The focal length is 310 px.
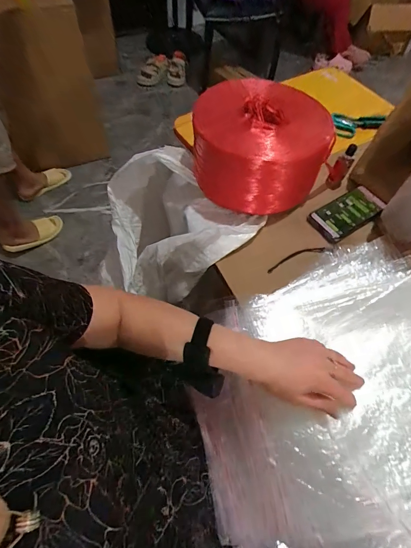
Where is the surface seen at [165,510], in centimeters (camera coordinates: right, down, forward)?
(-5.2, 30.6, 39.8)

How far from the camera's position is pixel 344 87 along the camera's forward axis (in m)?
0.881

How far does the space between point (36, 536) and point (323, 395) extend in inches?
12.86

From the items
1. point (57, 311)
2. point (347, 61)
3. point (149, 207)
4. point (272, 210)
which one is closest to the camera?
point (57, 311)

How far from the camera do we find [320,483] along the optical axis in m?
0.384

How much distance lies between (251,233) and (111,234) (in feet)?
3.067

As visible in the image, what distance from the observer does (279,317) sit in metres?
0.482

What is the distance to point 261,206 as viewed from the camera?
0.590m

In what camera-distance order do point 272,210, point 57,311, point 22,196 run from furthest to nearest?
point 22,196
point 272,210
point 57,311

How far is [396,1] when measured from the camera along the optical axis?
2.016 metres

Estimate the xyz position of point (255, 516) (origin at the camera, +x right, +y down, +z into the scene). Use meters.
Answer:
(0.067, 0.329, 0.417)

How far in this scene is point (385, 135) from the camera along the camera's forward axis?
60.8 cm

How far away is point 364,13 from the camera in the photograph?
6.606 feet

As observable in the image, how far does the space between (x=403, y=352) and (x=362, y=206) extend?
31.0 centimetres

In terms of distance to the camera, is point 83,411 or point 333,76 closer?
point 83,411

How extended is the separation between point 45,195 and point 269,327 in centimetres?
135.0

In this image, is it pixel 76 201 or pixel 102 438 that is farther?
pixel 76 201

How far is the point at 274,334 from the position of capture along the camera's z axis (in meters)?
0.473

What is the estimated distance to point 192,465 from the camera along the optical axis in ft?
1.498

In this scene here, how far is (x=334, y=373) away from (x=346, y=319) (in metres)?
0.114

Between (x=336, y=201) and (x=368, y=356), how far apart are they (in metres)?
0.325

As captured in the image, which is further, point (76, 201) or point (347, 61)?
point (347, 61)

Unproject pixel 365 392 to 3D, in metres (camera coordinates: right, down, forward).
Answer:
(0.226, 0.167, 0.435)
